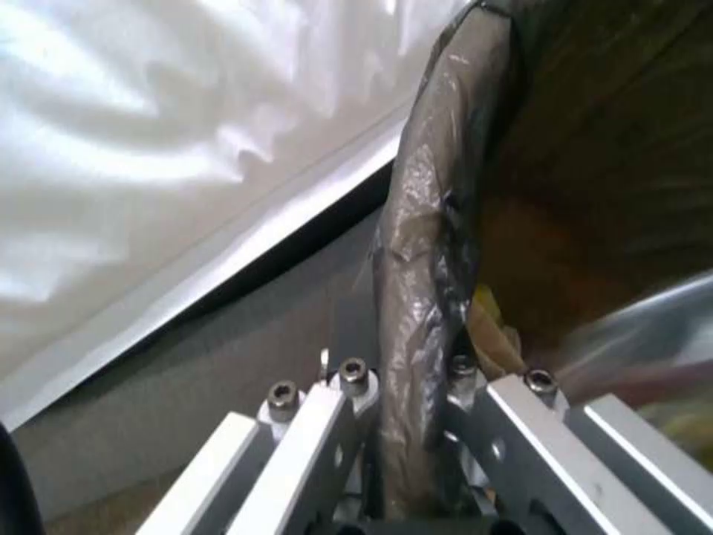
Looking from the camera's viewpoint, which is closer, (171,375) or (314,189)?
(314,189)

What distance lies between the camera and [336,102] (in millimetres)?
324

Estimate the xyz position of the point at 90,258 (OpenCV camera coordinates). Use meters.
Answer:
(-0.197, -0.005, 0.268)

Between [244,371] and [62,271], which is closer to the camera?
[62,271]

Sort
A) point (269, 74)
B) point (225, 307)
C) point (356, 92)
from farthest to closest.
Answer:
point (225, 307) > point (356, 92) > point (269, 74)

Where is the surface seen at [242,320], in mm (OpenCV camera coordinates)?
(-139, 48, 448)

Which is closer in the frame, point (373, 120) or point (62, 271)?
point (62, 271)

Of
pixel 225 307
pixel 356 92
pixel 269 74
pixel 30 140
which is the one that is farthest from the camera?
pixel 225 307

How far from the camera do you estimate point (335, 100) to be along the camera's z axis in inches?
12.70

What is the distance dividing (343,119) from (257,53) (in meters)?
0.091

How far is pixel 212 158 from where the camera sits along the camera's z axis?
0.924 ft

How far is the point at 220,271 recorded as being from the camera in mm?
328

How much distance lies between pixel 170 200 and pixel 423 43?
265mm

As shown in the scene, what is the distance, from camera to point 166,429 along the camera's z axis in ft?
1.597

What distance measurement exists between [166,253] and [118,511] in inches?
15.85

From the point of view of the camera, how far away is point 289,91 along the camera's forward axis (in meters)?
0.295

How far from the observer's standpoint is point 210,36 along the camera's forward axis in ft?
0.827

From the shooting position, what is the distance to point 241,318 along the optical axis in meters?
0.445

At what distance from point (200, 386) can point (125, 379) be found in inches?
3.41

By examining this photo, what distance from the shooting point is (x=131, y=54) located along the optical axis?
233mm

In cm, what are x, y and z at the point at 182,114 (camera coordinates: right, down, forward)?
(-12.4, -8.3, 26.0)

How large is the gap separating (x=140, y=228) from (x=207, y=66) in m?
0.105

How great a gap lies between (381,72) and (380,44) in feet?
0.061
